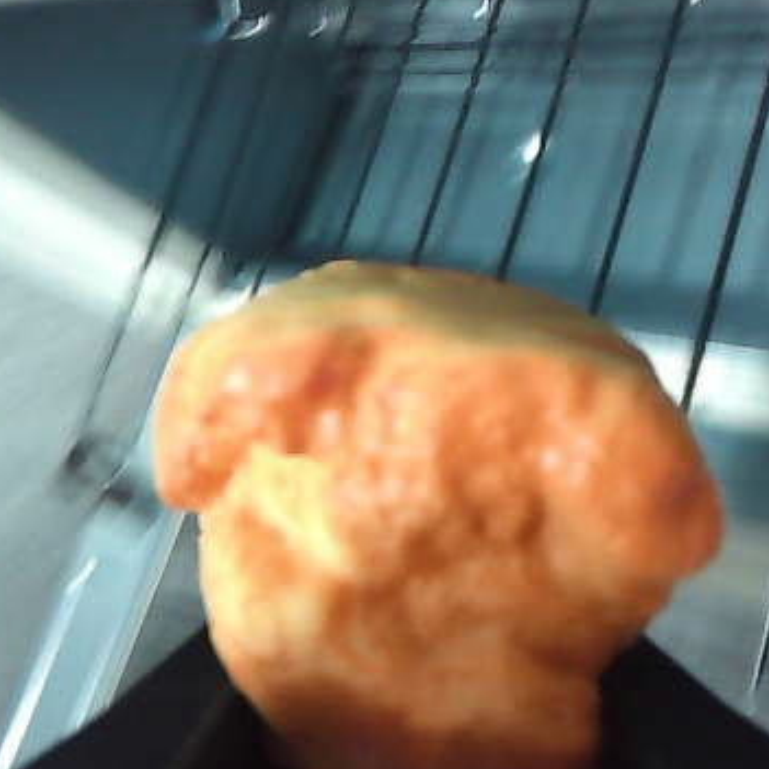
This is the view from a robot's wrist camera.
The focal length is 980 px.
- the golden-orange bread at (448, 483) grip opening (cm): 5
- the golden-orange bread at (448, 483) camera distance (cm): 8
